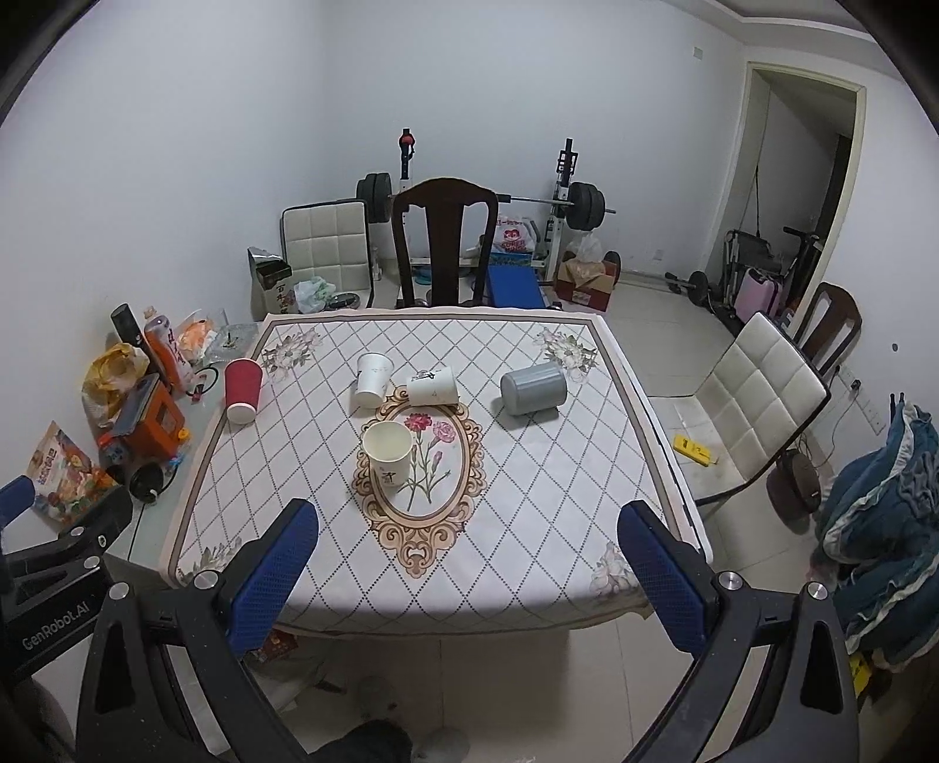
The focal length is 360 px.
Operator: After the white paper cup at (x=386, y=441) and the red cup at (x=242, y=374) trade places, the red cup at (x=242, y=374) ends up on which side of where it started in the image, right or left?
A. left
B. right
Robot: B
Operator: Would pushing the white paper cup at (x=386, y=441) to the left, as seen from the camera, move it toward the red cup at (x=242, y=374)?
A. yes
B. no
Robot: A
